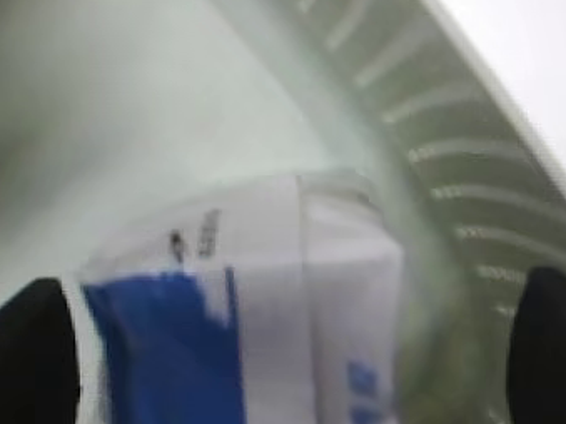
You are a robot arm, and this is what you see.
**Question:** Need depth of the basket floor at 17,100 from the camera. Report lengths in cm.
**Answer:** 23.7 cm.

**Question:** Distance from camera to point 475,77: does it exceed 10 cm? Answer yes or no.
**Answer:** Yes.

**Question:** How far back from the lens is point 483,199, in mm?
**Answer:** 249 mm.

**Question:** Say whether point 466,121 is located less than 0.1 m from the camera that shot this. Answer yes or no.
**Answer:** No.

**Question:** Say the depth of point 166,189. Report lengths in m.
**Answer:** 0.240 m.

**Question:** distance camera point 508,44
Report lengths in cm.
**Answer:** 24.9 cm.

